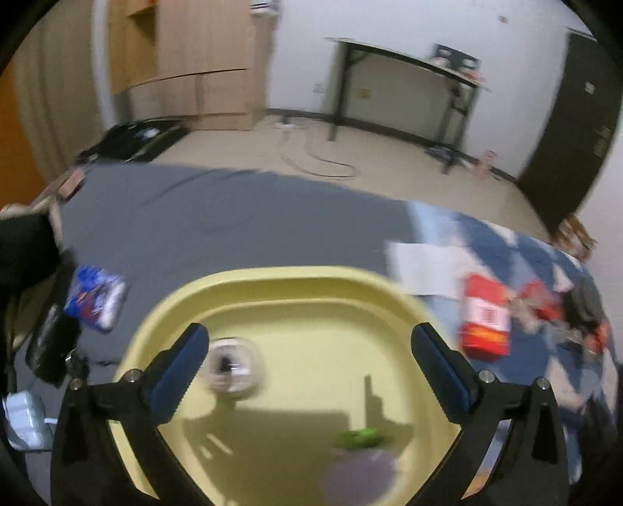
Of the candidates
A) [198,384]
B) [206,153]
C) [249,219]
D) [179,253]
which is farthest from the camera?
[206,153]

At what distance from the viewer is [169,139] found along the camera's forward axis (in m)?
1.262

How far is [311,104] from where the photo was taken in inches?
66.26

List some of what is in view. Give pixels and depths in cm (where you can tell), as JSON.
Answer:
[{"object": "pale yellow plastic basin", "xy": [296, 296], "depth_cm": 20.1}, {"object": "small silver round-cornered tin", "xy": [234, 368], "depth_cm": 15.1}, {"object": "blue patterned blanket", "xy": [526, 265]}]

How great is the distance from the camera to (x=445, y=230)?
0.937ft

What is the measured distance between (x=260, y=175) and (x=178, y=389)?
12.17 inches

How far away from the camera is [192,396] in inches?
6.10

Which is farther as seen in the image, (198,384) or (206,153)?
(206,153)

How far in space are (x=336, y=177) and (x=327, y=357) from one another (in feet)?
3.793

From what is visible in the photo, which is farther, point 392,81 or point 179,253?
point 392,81

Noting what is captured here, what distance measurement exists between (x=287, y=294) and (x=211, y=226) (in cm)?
13.1

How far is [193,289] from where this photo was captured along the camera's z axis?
0.579 feet

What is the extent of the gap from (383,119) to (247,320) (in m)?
2.017

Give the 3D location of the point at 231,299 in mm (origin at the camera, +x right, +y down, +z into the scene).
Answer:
(-63, 36, 189)

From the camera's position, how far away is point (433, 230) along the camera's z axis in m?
0.285

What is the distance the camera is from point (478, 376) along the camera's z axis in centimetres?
6.0

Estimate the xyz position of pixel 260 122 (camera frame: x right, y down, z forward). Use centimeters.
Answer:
(-36.1, -103.0, 161.4)

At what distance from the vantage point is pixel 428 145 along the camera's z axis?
5.639 feet
